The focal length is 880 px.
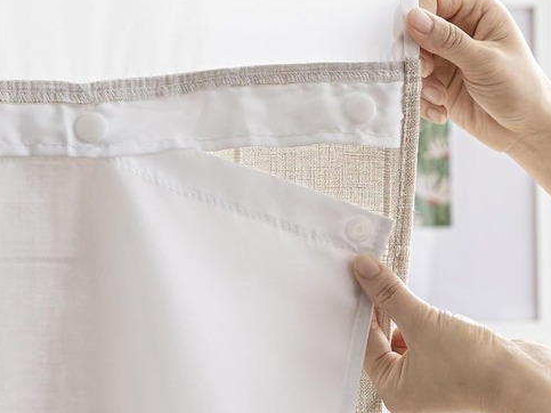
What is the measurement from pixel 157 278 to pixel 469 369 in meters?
0.30

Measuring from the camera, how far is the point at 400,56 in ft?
2.52

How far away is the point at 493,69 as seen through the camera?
0.89 metres

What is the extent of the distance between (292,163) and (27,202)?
227mm

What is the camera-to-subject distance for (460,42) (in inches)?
32.4

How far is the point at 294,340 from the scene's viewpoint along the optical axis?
2.46 ft

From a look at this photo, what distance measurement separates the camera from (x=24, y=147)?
2.29 ft

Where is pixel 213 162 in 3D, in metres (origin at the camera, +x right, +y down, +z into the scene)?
(-0.05, -0.04, 0.73)

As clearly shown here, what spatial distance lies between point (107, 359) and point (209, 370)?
83 millimetres

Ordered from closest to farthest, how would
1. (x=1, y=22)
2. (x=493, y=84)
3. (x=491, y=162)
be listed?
(x=1, y=22)
(x=493, y=84)
(x=491, y=162)

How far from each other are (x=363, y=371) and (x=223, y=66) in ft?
1.04

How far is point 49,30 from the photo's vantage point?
0.71 metres

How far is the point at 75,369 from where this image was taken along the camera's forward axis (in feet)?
2.35

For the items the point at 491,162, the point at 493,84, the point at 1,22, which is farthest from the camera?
the point at 491,162

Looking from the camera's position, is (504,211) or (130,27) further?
(504,211)

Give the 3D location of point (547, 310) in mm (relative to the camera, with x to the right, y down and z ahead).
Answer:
(661, 254, 2153)

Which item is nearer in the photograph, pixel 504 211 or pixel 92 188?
pixel 92 188

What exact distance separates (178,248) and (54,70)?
177 mm

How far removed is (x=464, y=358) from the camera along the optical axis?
0.80 meters

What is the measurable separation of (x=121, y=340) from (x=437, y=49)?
0.38 m

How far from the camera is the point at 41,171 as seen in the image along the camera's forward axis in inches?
27.6

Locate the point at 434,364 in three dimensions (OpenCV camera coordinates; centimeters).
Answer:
(14, 14, 81)
